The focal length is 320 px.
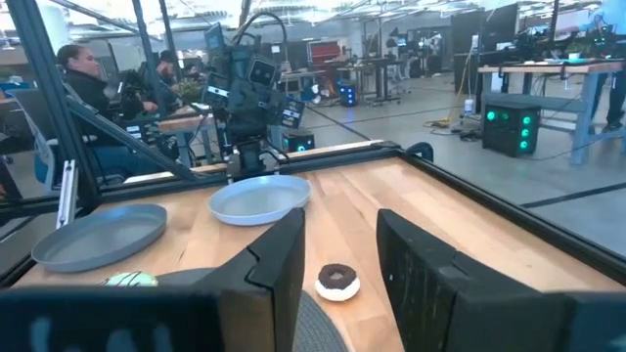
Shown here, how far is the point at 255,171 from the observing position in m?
0.74

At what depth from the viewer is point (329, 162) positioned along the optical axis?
2.542 ft

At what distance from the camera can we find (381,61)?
4720 mm

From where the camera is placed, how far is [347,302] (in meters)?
0.34

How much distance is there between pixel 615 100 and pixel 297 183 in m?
4.50

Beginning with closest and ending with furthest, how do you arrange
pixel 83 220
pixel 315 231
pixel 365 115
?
pixel 315 231
pixel 83 220
pixel 365 115

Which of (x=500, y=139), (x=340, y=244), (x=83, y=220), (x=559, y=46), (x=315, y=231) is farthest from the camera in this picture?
(x=500, y=139)

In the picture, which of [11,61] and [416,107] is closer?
[11,61]

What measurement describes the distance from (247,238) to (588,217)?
2.62 meters

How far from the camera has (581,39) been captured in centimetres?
282.5

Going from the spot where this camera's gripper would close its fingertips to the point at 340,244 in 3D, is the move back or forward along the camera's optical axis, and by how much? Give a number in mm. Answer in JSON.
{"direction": "forward", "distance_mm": 337}

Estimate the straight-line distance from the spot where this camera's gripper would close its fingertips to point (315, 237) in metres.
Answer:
0.37

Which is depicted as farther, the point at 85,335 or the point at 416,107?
the point at 416,107

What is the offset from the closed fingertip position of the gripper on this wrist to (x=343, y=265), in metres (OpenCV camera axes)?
(0.025, 0.089, 0.271)

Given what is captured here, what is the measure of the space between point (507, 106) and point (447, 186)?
10.909 ft

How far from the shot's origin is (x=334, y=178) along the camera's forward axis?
0.69m

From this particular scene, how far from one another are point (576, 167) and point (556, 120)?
1131mm

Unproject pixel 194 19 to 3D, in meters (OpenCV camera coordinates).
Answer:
(-1.343, -1.759, 3.503)

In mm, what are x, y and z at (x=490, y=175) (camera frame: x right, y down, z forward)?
(1656, -5, 2943)

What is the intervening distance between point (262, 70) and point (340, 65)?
4.38 m

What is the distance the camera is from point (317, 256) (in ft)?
1.40

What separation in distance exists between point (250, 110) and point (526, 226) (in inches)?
18.55

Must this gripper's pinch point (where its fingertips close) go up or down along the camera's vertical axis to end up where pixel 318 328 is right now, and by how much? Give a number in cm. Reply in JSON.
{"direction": "down", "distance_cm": 13.1}

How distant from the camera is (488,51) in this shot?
3616 millimetres

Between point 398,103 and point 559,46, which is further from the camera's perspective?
point 398,103

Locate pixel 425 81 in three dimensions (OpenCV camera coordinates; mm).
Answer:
(1763, -1490, 4954)

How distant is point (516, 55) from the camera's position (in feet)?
10.56
